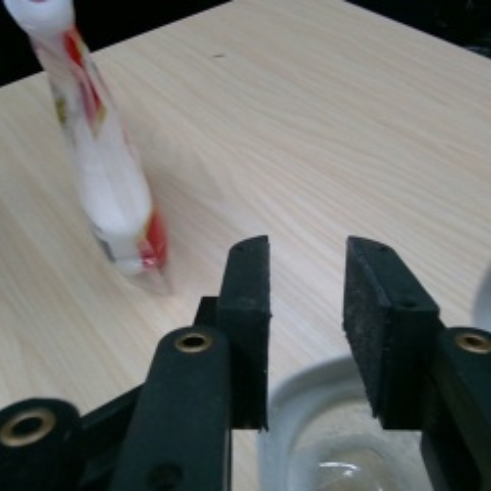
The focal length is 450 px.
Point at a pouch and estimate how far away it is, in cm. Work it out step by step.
Pixel: (107, 185)
Opposite edges: (69, 150), (124, 128)
Span in pixels = √((124 − 69)² + (150 − 128)²) = 59 px
Physical span ≈ 3.0 cm
Distance from the camera = focal length × physical span ÷ span in pixels = 450 × 3.0 ÷ 59 = 22.9 cm
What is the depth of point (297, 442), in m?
0.236
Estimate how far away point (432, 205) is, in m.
0.347
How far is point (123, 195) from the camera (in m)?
0.240
